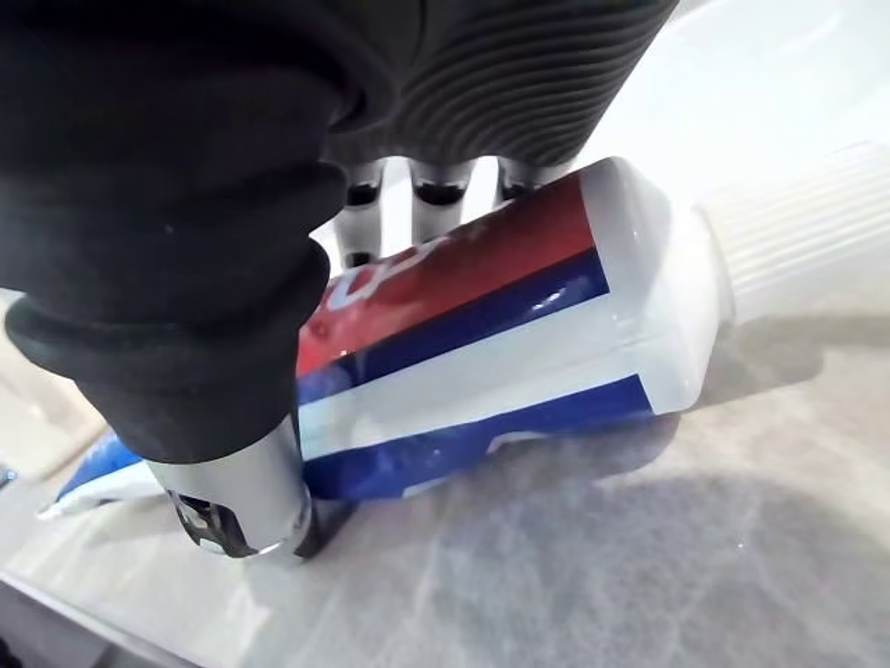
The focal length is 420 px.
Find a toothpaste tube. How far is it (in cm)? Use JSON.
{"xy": [566, 312], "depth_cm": 8.9}
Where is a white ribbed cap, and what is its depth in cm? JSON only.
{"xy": [793, 235], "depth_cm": 8.9}
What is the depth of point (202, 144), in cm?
4.4
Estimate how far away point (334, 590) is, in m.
0.103
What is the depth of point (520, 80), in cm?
6.6
